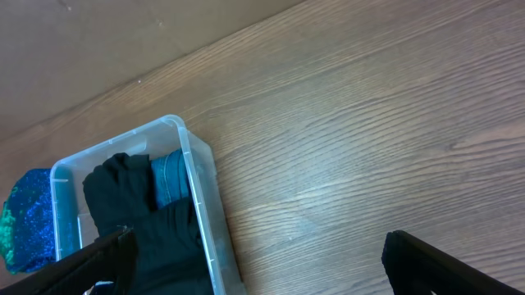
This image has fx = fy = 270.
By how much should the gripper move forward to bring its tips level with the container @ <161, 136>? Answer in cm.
35.8 centimetres
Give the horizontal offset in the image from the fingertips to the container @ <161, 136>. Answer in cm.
left by 17.6 centimetres
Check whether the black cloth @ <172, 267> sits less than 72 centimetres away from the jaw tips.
yep
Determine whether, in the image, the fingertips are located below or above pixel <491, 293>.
above
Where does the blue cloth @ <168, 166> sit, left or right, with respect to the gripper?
left
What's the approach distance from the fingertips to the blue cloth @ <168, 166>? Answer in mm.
341 millimetres
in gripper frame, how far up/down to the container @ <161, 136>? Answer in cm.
down by 10.6 centimetres
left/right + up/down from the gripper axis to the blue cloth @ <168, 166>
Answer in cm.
left by 16.5 centimetres and down by 15.7 centimetres
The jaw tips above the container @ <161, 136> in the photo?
nope
